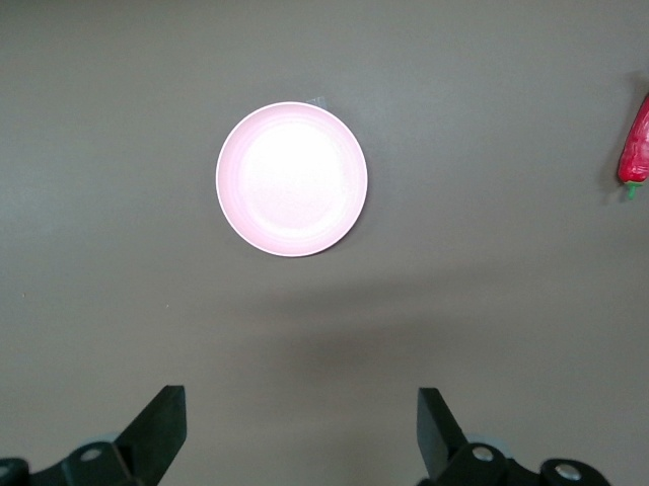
[request] Can you estimate how wide the pink plate @ x=292, y=179 actually is? (Unit: mm)
[reply] 195 mm
[request] please estimate depth for the pink plate @ x=292, y=179
(Unit: mm)
[reply] 519 mm
